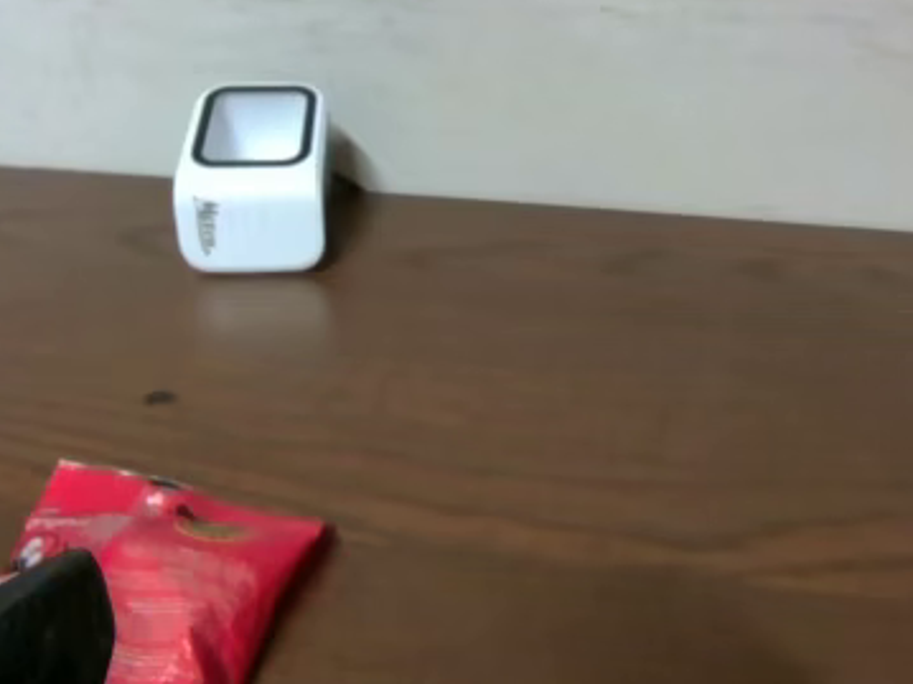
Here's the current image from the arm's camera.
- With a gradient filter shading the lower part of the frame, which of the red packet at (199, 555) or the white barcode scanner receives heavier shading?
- the red packet
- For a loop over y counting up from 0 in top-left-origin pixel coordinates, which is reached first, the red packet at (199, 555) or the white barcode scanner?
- the white barcode scanner
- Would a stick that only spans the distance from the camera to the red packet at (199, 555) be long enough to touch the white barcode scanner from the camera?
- no
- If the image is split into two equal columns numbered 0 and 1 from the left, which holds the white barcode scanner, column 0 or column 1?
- column 0
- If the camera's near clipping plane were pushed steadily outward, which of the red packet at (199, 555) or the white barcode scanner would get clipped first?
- the red packet
